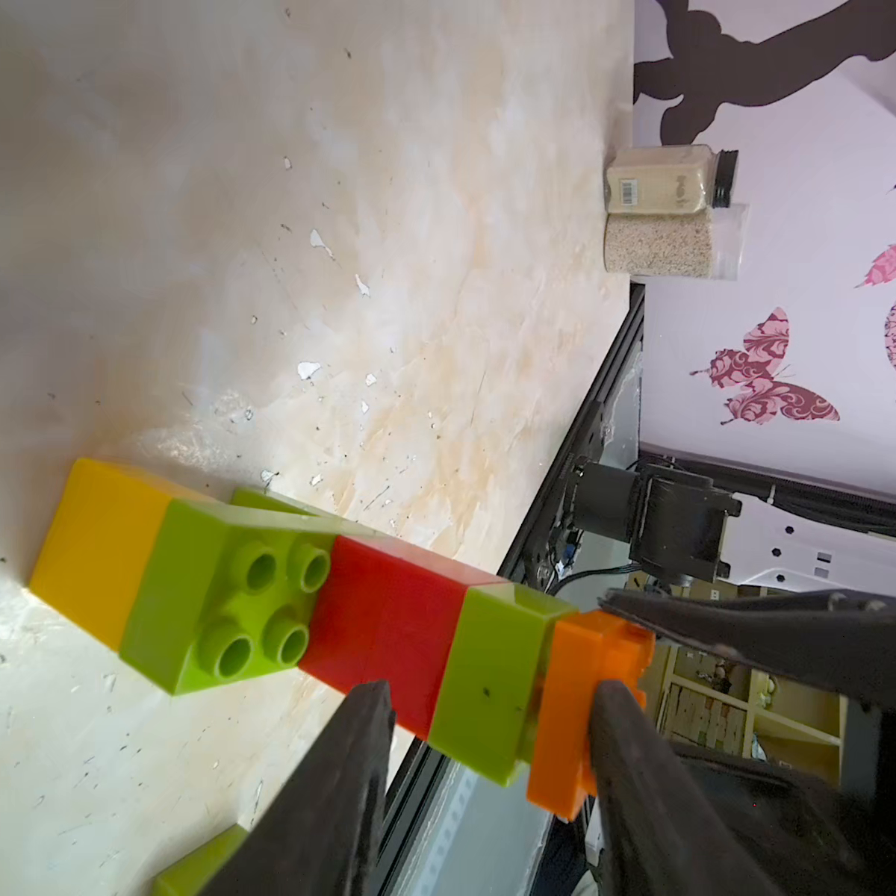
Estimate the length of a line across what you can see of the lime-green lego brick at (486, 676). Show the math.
True size ≈ 2.0 cm
Edges: (447, 664), (537, 693)
Size in the image = √((537 - 447)² + (693 - 664)²) = 95 px
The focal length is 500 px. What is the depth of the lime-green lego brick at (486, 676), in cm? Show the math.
Distance from the camera = focal length × true size / size in the image = 500 × 2.0 / 95 = 10.5 cm
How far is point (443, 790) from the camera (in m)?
0.350
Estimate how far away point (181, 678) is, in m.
0.096
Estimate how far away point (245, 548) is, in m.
0.104
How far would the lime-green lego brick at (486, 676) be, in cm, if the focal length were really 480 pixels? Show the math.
Distance from the camera = focal length × true size / size in the image = 480 × 2.0 / 95 = 10.1 cm
